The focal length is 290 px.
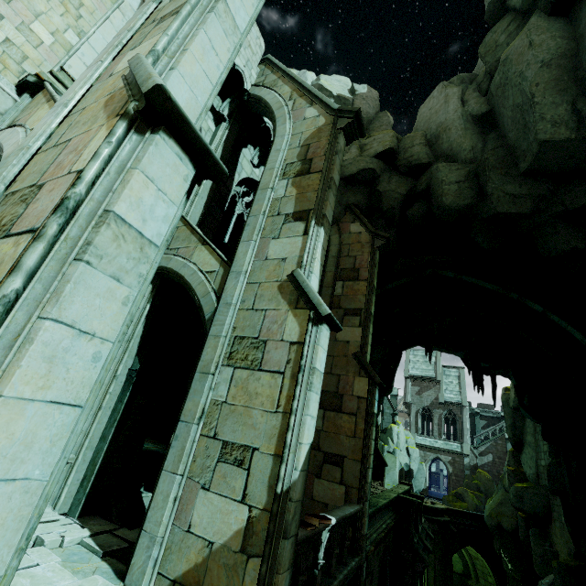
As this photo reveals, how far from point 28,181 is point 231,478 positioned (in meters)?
4.98

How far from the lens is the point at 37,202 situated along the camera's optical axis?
8.11ft

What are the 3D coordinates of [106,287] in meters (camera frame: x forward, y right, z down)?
(2.04, -1.30, -0.04)

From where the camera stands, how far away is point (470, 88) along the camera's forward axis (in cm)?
1412

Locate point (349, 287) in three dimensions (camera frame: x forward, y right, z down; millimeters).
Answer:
(12562, 2414, -216)

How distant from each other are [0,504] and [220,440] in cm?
416

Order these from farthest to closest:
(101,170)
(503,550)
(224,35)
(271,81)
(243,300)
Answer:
(503,550)
(271,81)
(243,300)
(224,35)
(101,170)

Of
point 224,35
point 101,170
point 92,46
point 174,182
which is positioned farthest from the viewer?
point 92,46

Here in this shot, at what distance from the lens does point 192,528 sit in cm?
484

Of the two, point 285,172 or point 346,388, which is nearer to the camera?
point 285,172

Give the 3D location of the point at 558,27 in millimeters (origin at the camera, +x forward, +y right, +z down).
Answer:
(9453, 8582, -8552)

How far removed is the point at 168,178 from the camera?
2516mm

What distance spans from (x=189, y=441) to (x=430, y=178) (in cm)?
1401

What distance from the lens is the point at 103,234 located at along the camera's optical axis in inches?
79.7

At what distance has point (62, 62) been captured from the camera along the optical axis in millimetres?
6727

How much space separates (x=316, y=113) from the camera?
9.25 metres

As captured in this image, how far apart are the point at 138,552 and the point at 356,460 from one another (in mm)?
6554

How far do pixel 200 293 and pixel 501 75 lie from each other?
13.8m

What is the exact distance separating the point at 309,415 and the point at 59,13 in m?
11.0

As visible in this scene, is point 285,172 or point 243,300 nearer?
point 243,300

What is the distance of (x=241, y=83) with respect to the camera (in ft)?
39.3

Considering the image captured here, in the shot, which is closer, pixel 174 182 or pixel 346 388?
pixel 174 182

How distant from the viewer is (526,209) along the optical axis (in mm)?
10602
